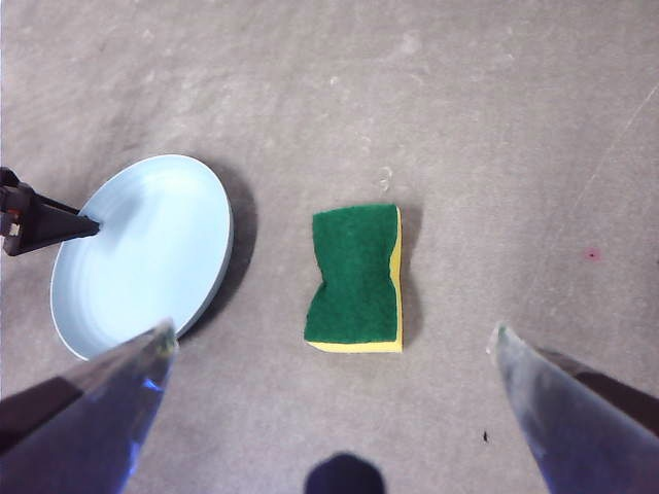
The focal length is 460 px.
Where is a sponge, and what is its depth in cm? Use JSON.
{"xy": [355, 272], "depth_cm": 31.9}
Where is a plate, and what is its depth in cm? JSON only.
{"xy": [145, 258], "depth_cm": 43.7}
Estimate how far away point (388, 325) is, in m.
0.299
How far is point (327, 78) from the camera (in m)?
0.442
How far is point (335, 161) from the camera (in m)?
0.403
